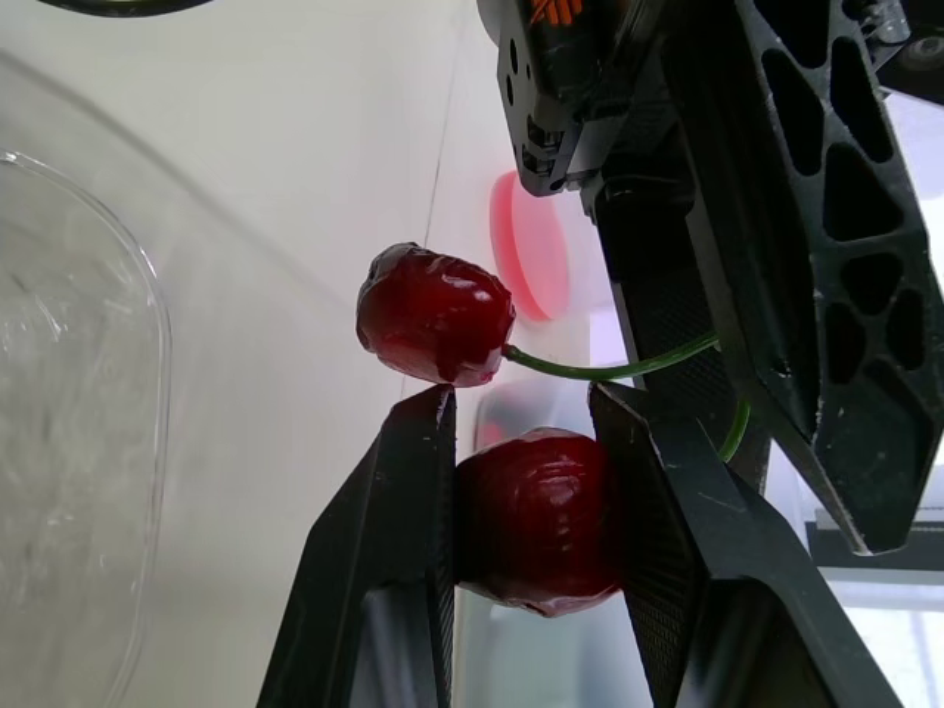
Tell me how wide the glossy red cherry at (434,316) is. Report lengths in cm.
3 cm.

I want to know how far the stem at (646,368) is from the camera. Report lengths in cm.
11 cm.

